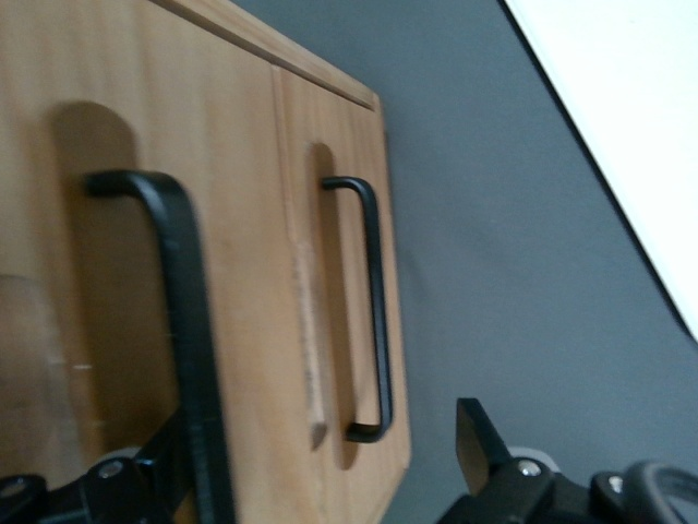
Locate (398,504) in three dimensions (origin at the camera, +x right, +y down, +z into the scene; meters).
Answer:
(0.047, 0.253, 0.436)

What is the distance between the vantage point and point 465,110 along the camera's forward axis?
1.158 feet

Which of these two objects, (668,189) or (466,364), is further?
(466,364)

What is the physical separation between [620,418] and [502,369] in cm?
9.7

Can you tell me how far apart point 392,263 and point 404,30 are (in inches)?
8.08

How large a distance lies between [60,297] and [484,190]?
316mm

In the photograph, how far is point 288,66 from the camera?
0.811ft

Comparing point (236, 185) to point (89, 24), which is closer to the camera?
point (89, 24)

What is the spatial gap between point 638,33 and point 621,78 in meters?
0.03

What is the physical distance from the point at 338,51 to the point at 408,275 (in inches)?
8.65

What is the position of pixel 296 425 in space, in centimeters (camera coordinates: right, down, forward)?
(-3.1, 8.6, 22.3)

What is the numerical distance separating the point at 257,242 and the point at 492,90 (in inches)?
9.80

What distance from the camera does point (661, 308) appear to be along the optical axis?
0.32 m

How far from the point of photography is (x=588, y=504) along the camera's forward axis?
0.09m

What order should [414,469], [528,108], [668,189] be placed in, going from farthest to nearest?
[414,469]
[528,108]
[668,189]

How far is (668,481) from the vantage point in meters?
0.10

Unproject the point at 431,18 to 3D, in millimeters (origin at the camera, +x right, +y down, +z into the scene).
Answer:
(66, -207, 353)

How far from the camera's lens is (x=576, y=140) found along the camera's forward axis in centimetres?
32.3

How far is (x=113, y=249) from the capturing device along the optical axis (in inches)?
5.24

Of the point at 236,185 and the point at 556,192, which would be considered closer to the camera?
the point at 236,185

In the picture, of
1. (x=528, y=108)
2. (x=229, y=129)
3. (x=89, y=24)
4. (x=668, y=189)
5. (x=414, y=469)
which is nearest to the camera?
(x=89, y=24)

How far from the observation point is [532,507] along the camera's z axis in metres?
0.08

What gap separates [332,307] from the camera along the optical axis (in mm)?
270
